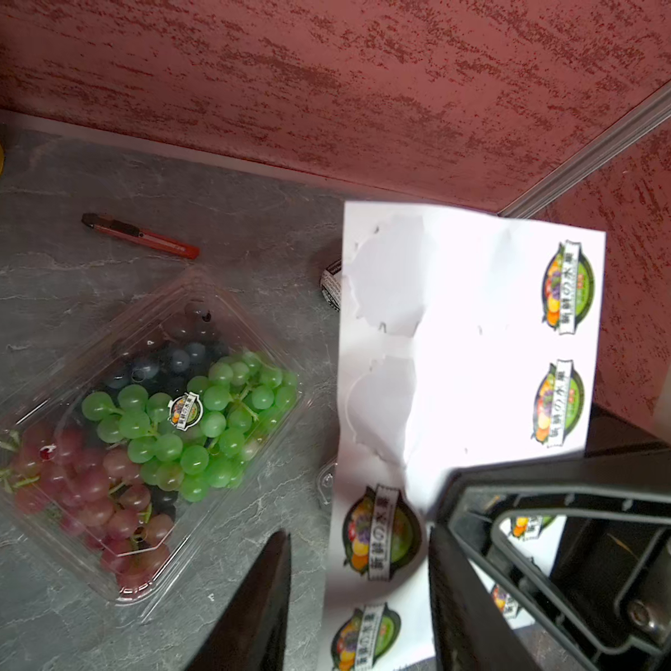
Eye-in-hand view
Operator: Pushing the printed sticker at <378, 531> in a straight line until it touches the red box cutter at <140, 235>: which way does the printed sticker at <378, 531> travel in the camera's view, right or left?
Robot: Left
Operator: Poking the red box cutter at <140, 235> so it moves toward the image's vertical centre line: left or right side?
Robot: Left
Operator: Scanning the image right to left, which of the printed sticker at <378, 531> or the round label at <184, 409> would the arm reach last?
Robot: The round label
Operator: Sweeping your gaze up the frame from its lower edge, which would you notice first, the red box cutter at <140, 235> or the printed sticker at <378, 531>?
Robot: The printed sticker
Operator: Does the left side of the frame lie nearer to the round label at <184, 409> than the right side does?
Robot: Yes
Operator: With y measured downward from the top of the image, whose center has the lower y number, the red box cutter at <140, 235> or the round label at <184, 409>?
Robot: The red box cutter
